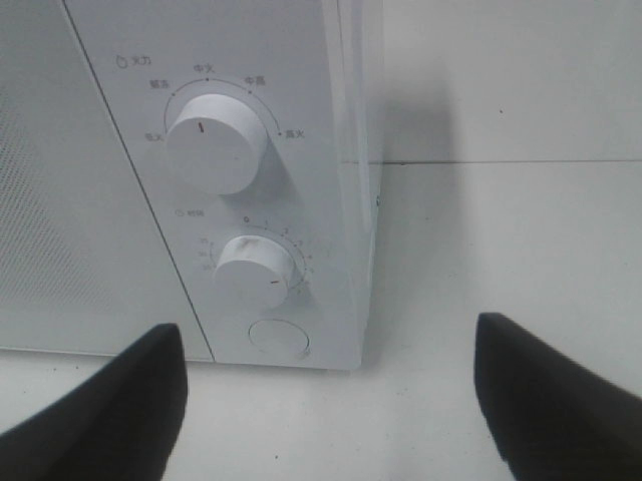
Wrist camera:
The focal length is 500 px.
the round button left or right of hand = left
the round button axial distance ahead of gripper (centimeters) = 14.0
